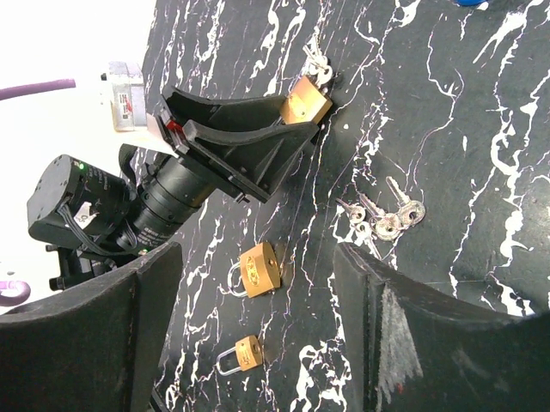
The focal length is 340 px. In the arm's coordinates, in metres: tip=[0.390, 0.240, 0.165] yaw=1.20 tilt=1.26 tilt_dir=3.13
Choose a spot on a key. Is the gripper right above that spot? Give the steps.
Key: at (411, 212)
Going straight down, the gripper lands at: (407, 260)
Offset right in the image ≈ 0.007 m
Offset up in the image ≈ 0.035 m
Image right, in the arm's axes = (cos(yaw), sin(yaw)) = (cos(1.20), sin(1.20)) = (0.362, 0.932)
Image up, in the arm's axes = (-sin(yaw), cos(yaw)) = (-0.932, 0.362)
Move = offset right × image right + offset up × image up = 0.007 × (0.362, 0.932) + 0.035 × (-0.932, 0.362) = (-0.030, 0.019) m
Goal = tip + move = (0.390, 0.240) + (-0.030, 0.019) = (0.360, 0.259) m
Distance to move = √((-0.030)² + 0.019²) = 0.036 m
Lined up (within 0.02 m)? 0.036 ≥ 0.02, so no
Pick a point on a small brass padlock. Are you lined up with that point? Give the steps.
Small brass padlock: at (306, 105)
Going straight down, the gripper lands at: (407, 260)
Offset right in the image ≈ -0.073 m
Offset up in the image ≈ 0.147 m
Image right, in the arm's axes = (cos(yaw), sin(yaw)) = (cos(1.20), sin(1.20)) = (0.362, 0.932)
Image up, in the arm's axes = (-sin(yaw), cos(yaw)) = (-0.932, 0.362)
Move = offset right × image right + offset up × image up = -0.073 × (0.362, 0.932) + 0.147 × (-0.932, 0.362) = (-0.163, -0.015) m
Goal = tip + move = (0.390, 0.240) + (-0.163, -0.015) = (0.227, 0.225) m
Distance to move = √((-0.163)² + (-0.015)²) = 0.164 m
Lined up (within 0.02 m)? 0.164 ≥ 0.02, so no
